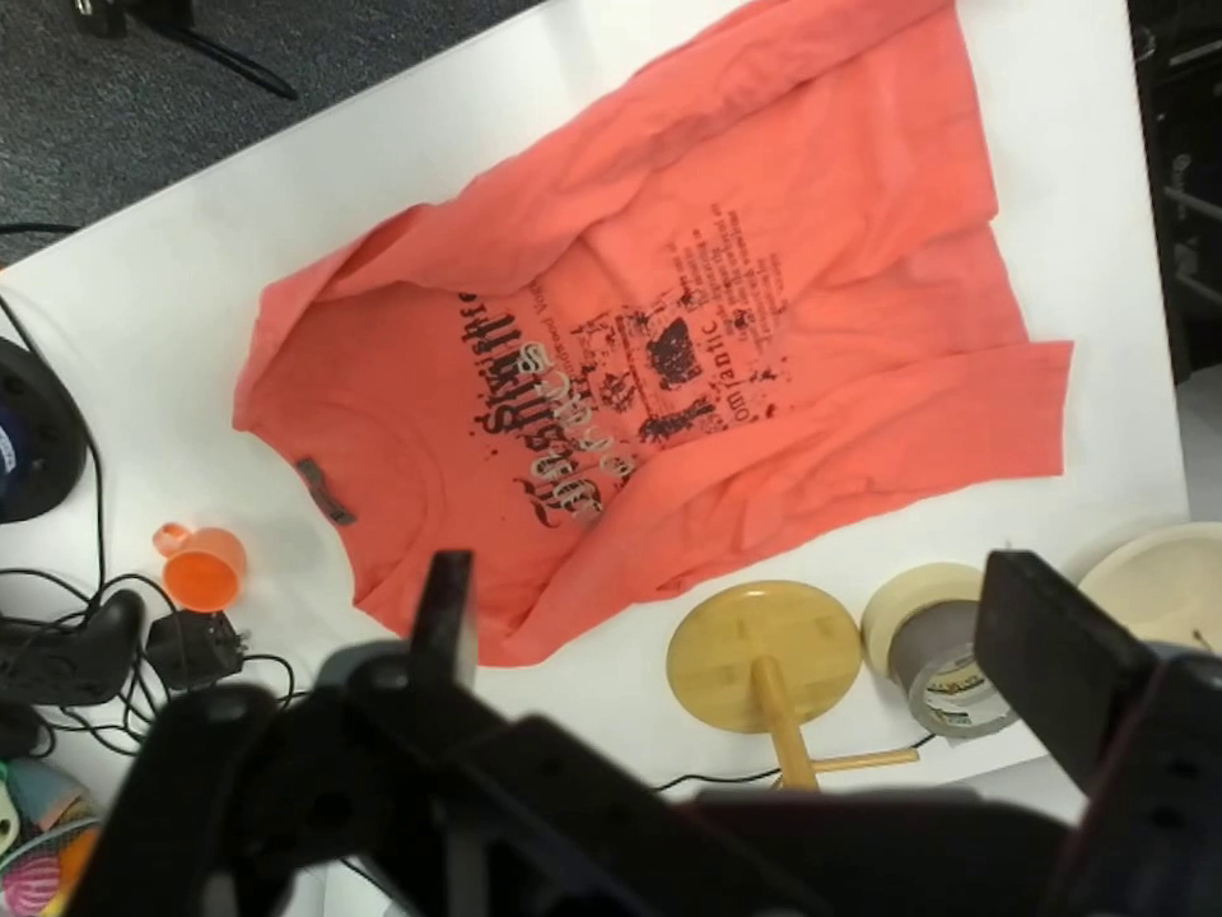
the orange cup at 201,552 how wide It's about 6.0 centimetres across.
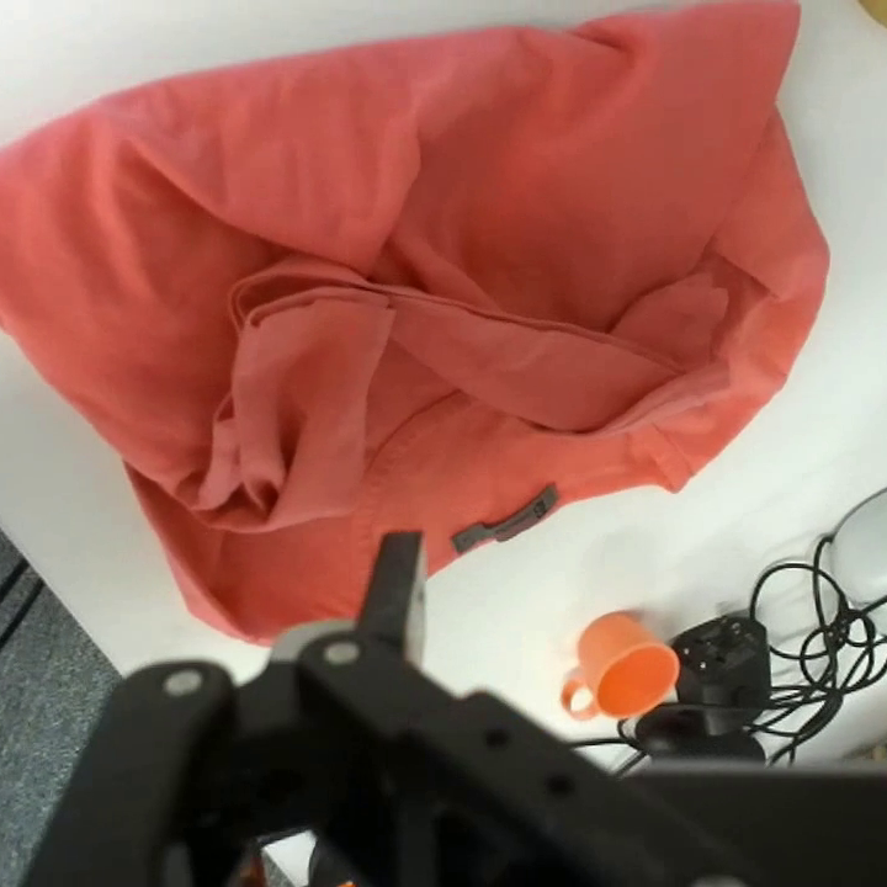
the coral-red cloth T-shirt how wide It's about 33.5 centimetres across.
